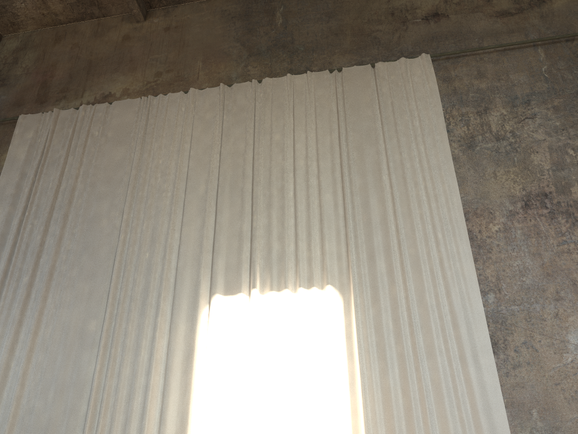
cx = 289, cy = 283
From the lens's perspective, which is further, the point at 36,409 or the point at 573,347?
the point at 36,409

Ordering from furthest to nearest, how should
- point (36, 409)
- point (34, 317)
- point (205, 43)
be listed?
point (205, 43)
point (34, 317)
point (36, 409)

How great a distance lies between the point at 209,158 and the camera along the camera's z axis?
818 centimetres

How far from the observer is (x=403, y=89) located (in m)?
8.20

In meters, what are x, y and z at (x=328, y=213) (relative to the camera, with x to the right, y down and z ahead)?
(0.57, -1.04, 7.27)

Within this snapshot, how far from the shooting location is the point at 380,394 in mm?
5963

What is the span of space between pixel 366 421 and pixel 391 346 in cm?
101

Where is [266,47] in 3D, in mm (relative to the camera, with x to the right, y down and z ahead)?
(-425, -4502, 9458)

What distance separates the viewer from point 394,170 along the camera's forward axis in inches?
293

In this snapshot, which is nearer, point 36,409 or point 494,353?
point 494,353

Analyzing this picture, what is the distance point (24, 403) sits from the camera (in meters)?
6.73

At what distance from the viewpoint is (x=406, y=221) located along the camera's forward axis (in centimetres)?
701

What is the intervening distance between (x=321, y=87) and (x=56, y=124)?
4.95 meters

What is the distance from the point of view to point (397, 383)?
597 centimetres

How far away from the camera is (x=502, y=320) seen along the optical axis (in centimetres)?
628

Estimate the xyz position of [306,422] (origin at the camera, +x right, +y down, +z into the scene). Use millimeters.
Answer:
(205, 1648, 5919)

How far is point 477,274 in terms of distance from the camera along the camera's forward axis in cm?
662

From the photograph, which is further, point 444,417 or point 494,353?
point 494,353

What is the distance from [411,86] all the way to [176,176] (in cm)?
413

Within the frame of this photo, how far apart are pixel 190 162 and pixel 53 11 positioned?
5.76m

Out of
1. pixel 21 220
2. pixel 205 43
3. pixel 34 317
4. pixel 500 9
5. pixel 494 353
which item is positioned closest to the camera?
pixel 494 353

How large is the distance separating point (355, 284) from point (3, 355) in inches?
199

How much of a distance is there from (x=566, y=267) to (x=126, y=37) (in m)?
9.44
